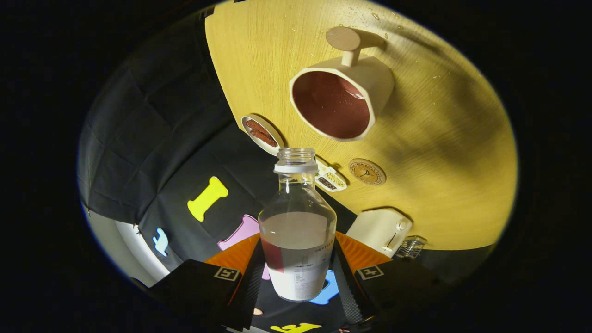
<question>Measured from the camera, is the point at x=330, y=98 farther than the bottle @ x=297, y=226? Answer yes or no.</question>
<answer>Yes</answer>
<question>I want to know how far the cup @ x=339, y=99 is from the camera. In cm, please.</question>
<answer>15.2</answer>
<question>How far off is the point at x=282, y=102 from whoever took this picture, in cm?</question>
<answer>30.9</answer>
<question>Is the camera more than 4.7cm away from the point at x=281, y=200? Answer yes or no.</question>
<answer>Yes</answer>
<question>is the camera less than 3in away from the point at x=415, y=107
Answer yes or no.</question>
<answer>No</answer>
